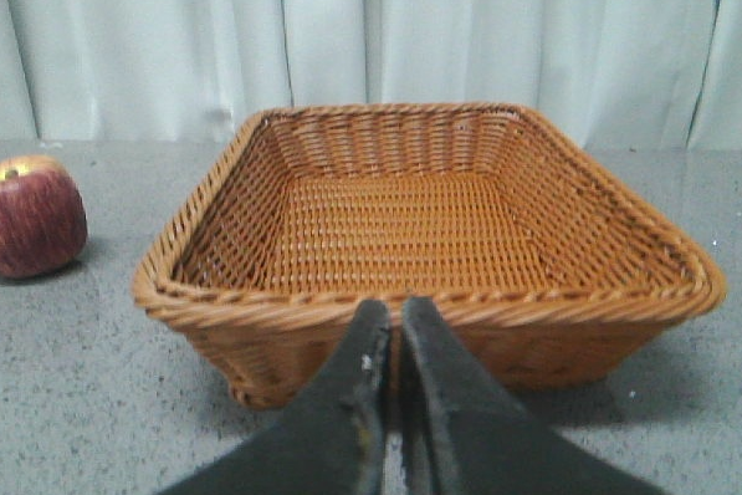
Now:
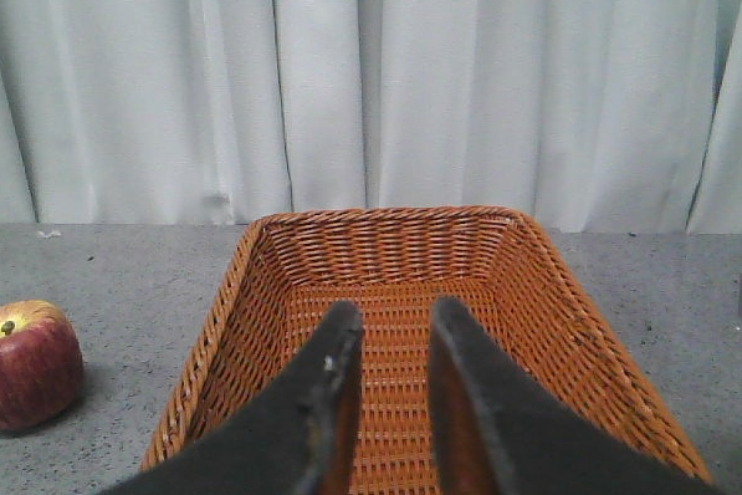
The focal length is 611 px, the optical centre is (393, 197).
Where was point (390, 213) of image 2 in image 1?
[392, 107]
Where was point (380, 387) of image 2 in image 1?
[383, 247]
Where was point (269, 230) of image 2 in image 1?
[270, 121]
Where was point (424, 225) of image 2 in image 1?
[426, 120]
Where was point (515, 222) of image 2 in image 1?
[517, 114]
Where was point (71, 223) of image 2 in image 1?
[73, 140]
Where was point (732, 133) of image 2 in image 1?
[733, 41]
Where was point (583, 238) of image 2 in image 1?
hidden
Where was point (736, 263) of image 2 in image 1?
[737, 169]
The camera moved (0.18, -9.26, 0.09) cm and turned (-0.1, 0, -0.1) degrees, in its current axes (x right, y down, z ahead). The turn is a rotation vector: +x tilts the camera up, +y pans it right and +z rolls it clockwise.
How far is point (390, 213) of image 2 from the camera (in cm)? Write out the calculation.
Same point in image 1: (392, 107)
Lens distortion: small
Corrected for the turn = (392, 107) rotated by (0.1, 0, 0.1) degrees = (392, 106)
Parallax in y = 106 - 213 = -107 px
Pixels from centre = 106 - 197 = -91 px
Depth = (focal length * move down - pixels from centre * move ahead) / parallax = (611 * (-9.26) - (-91) * 0.09) / (-107) = (-5657.86 - (-8.19)) / (-107) = -5649.67 / (-107) = 52.8 cm
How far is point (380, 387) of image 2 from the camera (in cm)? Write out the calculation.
Same point in image 1: (383, 247)
Lens distortion: small
Corrected for the turn = (383, 247) rotated by (0.1, 0, 0.1) degrees = (383, 246)
Parallax in y = 246 - 387 = -141 px
Pixels from centre = 246 - 197 = 49 px
Depth = (focal length * move down - pixels from centre * move ahead) / parallax = (611 * (-9.26) - 49 * 0.09) / (-141) = (-5657.86 - 4.41) / (-141) = -5662.27 / (-141) = 40.2 cm
